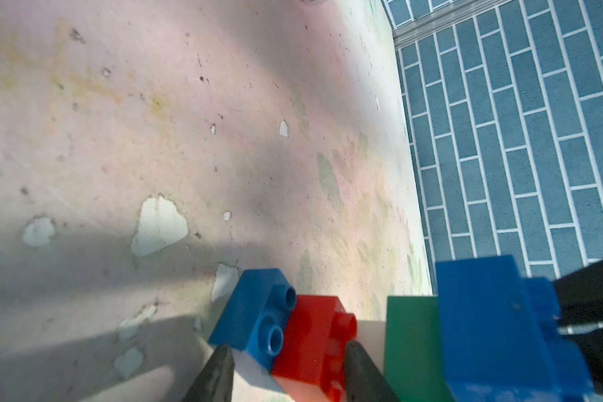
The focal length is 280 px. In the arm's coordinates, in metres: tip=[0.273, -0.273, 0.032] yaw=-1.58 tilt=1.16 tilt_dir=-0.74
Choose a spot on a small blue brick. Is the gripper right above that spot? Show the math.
Small blue brick: pixel (256, 314)
Spot straight below the gripper: (287, 346)
Error right in the image ~ -0.008 m
Error up in the image ~ 0.010 m
Image right, in the arm's axes = (cos(yaw), sin(yaw)) = (cos(-1.58), sin(-1.58)) = (-0.009, -1.000)
Image up, in the arm's axes = (-sin(yaw), cos(yaw)) = (1.000, -0.009)
Move = error right * image right + error up * image up = -0.008 * (-0.009, -1.000) + 0.010 * (1.000, -0.009) = (0.010, 0.008) m
Target = tip + move = (0.273, -0.273) + (0.010, 0.008) = (0.283, -0.265) m
Distance to move = sqrt(0.010**2 + 0.008**2) = 0.013 m
Lined up (within 0.02 m)? 0.013 < 0.02, so yes
